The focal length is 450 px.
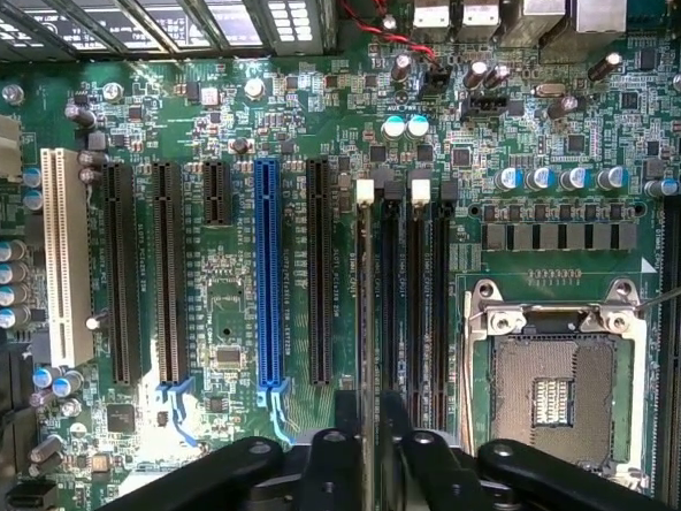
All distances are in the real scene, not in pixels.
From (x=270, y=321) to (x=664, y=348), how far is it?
162 millimetres

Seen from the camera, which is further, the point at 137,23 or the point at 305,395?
the point at 305,395

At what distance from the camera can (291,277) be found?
7.37 inches

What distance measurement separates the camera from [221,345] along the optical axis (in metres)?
0.19

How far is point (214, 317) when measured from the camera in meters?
0.19

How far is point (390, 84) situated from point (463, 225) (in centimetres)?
6.4

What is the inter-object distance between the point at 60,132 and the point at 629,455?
272 mm

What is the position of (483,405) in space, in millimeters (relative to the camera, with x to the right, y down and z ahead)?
(59, 62, 187)

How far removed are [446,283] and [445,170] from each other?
1.79 inches

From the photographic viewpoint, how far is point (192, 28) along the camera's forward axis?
183 mm

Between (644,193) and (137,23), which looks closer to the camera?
(137,23)

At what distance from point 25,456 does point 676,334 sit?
27.4cm

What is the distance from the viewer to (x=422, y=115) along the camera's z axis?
0.18 meters

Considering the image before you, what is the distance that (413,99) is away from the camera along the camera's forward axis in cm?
18.3

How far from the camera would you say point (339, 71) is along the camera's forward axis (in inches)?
7.21

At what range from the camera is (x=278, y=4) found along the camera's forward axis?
142 mm

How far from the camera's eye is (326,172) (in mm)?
177

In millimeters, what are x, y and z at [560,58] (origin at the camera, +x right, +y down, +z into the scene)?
(86, -77, 178)

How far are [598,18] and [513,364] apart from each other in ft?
0.42

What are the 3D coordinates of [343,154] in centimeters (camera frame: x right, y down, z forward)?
(0.1, -4.1, 18.4)
